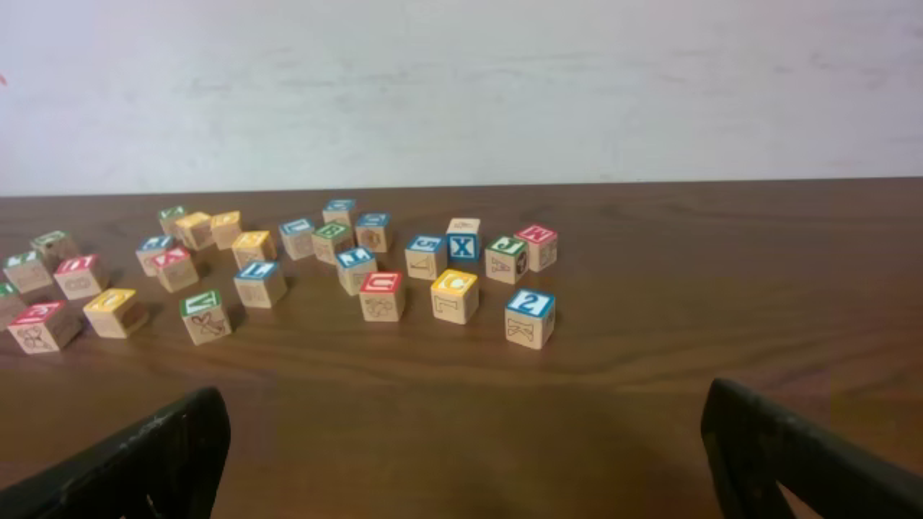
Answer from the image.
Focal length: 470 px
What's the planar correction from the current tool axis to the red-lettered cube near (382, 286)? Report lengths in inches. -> Shift 2.4 inches left and 4.2 inches down.
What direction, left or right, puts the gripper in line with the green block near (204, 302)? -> Left, I think.
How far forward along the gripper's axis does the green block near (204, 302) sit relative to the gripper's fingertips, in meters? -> The green block near (204, 302) is 0.255 meters ahead.
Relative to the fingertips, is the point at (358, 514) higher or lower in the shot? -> The point at (358, 514) is lower in the shot.
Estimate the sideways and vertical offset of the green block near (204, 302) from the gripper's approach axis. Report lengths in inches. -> Shift 8.1 inches left and 4.7 inches down.
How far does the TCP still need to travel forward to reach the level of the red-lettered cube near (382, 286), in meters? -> Roughly 0.262 meters ahead of the tips.
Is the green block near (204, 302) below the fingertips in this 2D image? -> No.
